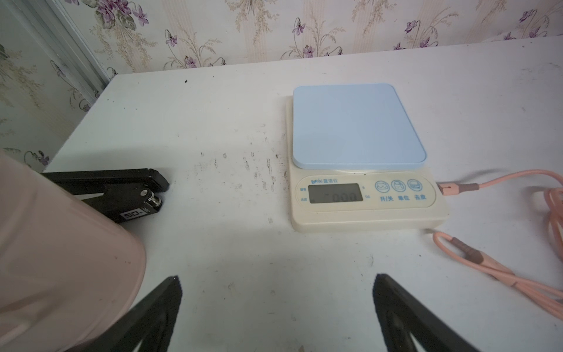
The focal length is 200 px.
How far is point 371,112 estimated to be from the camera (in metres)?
0.221

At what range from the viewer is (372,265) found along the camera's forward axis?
16.1 centimetres

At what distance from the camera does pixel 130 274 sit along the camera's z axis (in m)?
0.154

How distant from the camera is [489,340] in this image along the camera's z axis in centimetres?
13.1

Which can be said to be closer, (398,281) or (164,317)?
(164,317)

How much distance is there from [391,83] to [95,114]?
46.9 cm

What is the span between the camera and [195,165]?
23.6 cm

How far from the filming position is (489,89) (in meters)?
0.290

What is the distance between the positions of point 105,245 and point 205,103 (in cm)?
22.5

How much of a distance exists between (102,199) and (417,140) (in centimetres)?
30.4

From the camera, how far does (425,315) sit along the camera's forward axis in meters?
0.068

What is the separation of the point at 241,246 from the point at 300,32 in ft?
1.181

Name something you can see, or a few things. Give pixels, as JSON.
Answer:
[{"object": "pink cable", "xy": [457, 187]}]

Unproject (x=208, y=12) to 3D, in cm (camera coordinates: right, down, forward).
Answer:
(-11.5, -24.9, 32.6)

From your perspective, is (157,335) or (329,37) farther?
(329,37)

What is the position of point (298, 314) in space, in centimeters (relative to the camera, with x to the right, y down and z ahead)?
(1.5, 9.7, 14.6)

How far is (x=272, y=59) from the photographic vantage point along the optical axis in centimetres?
38.8

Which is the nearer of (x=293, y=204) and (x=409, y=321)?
(x=409, y=321)
